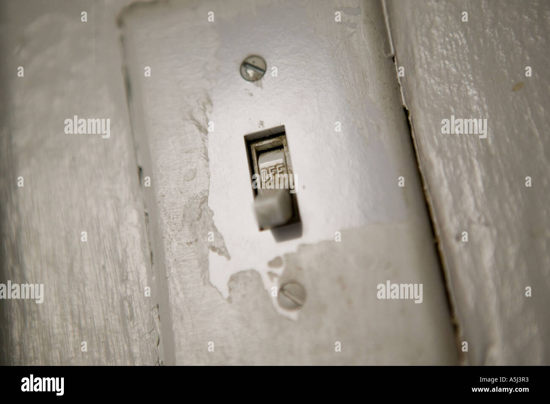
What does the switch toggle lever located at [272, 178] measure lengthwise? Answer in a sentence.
I'd say 24 millimetres.
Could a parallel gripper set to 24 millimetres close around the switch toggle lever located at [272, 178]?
Yes
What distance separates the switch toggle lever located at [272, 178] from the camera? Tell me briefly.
Roughly 108 millimetres from the viewpoint.
